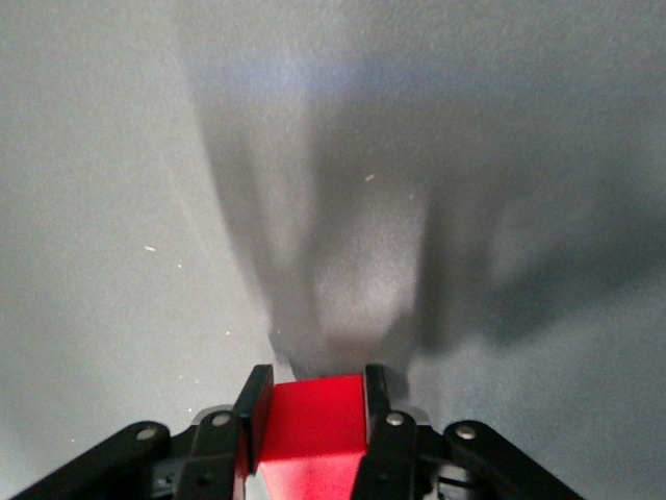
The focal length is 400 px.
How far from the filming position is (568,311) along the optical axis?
0.122 m

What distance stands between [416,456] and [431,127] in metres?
0.085

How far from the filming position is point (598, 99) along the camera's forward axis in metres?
0.092

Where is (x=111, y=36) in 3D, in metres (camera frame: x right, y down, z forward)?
(-0.061, -0.058, 0.108)

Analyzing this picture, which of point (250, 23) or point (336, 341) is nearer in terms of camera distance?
point (250, 23)

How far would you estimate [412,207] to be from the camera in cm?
11.6

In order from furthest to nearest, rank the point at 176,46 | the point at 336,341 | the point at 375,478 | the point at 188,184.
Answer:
the point at 336,341
the point at 188,184
the point at 176,46
the point at 375,478

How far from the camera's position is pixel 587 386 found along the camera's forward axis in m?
0.136

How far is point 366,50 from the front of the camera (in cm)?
9.7

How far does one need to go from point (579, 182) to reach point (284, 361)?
0.392 ft

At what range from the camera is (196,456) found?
3.71 inches

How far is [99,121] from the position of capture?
12.3 cm

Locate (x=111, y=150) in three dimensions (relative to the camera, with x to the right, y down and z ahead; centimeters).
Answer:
(-7.2, -3.2, 12.8)

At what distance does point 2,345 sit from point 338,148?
0.204m

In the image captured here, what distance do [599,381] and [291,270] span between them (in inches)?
4.32

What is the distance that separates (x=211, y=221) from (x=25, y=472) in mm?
267

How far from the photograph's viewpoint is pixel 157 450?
0.106 metres

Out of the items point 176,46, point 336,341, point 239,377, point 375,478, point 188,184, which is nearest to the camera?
point 375,478

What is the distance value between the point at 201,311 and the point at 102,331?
0.183 ft

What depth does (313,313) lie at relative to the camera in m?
0.145

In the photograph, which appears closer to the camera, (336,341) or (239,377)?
(336,341)

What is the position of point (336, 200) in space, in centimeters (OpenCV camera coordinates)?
(0.0, -1.5, 12.0)

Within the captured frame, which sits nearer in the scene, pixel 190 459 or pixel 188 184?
pixel 190 459
